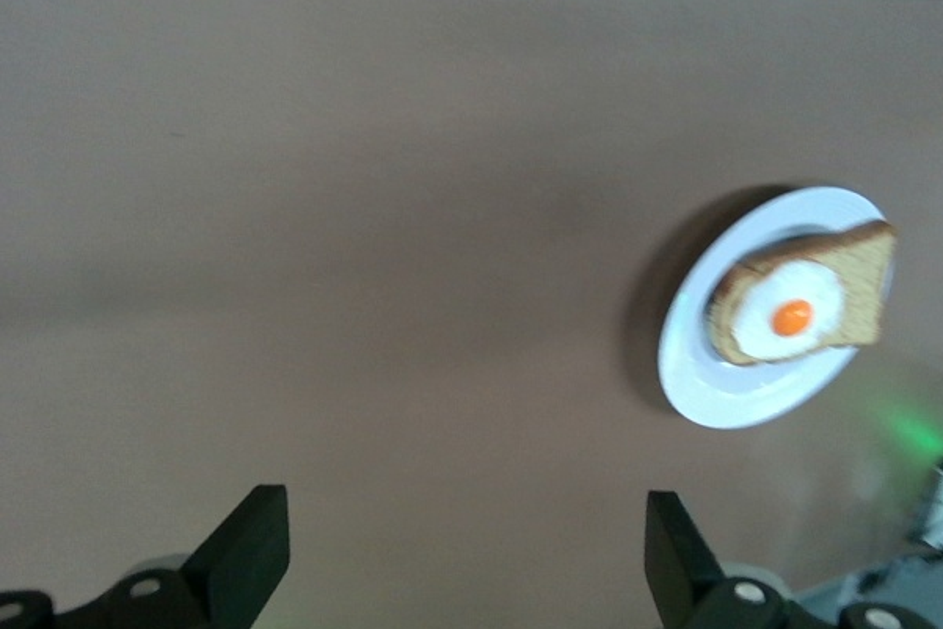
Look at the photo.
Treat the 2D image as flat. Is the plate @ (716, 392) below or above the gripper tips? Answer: In the 2D image, the plate @ (716, 392) is above the gripper tips.
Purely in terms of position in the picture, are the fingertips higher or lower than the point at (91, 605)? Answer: The fingertips are higher in the picture.
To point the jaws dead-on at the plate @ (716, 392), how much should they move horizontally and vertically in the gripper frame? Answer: You'd move 18.6 centimeters right and 5.2 centimeters down.
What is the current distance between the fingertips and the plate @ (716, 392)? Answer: Around 39.5 centimeters, I'd say.
